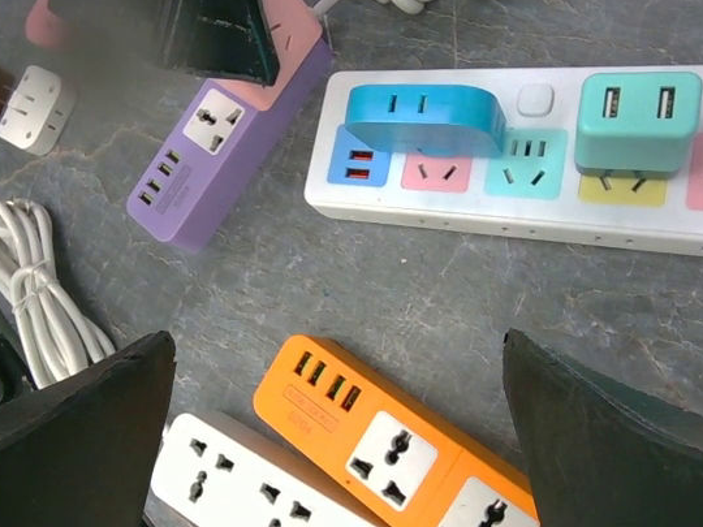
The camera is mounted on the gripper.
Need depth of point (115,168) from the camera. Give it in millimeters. 409 mm
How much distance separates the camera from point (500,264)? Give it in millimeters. 287 mm
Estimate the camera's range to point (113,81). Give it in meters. 0.430 m
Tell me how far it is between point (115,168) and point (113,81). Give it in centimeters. 7.4 cm
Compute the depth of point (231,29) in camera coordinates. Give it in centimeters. 26.2 cm
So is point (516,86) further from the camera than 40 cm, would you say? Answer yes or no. no
